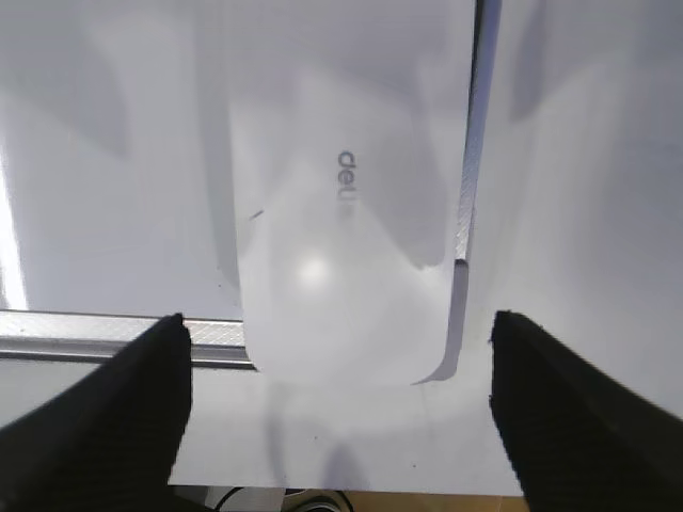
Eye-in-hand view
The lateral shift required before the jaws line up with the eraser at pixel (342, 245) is 0.2 cm to the right.
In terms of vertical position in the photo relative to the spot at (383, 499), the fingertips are further up.
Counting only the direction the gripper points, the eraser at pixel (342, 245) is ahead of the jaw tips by 4.7 cm.
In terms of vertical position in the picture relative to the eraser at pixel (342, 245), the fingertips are further down.
